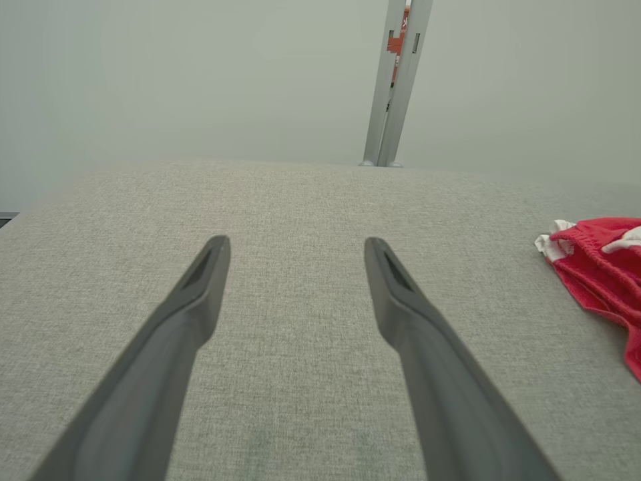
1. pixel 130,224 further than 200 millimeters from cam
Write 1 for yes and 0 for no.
1
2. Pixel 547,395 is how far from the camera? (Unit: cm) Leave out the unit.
19.2
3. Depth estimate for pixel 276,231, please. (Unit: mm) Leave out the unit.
282
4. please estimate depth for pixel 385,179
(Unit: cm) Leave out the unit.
39.4
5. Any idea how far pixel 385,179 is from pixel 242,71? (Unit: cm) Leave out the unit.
41.1
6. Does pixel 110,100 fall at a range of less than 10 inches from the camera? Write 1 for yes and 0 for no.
0
